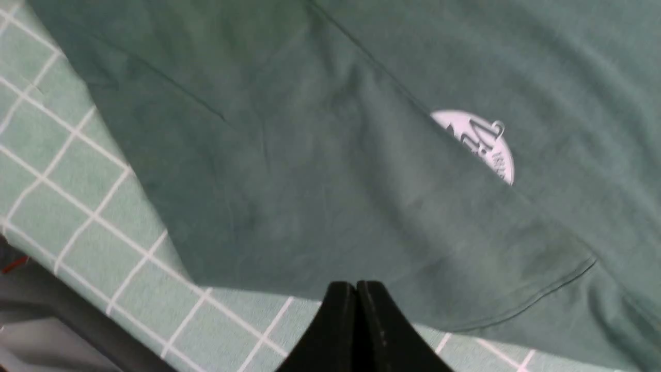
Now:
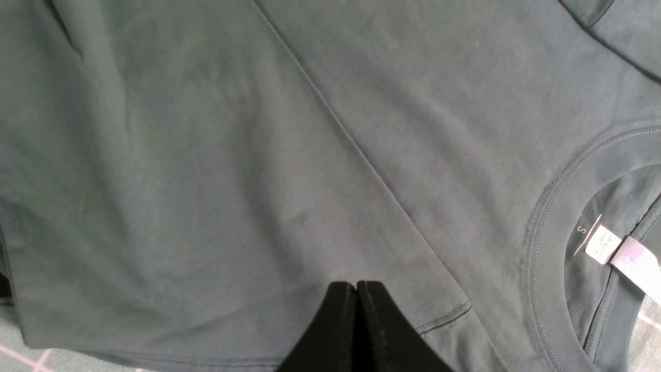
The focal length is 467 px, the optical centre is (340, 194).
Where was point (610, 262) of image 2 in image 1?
out of view
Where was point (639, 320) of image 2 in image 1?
out of view
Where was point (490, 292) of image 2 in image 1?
[643, 221]
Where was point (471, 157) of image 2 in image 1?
[623, 95]
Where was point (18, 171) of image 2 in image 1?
[246, 94]
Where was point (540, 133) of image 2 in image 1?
out of view
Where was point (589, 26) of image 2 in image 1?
out of view
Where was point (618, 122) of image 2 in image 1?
out of view
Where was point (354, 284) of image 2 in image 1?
on the gripper
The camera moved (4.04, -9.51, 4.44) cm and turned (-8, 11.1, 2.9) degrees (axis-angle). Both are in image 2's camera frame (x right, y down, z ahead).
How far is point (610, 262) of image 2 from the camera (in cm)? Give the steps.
Match in image 1: out of view, so can't triangulate
Depth by eye ≈ 29.5 cm
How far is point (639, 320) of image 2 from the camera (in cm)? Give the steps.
Match in image 1: out of view, so can't triangulate
Depth by eye ≈ 30.0 cm
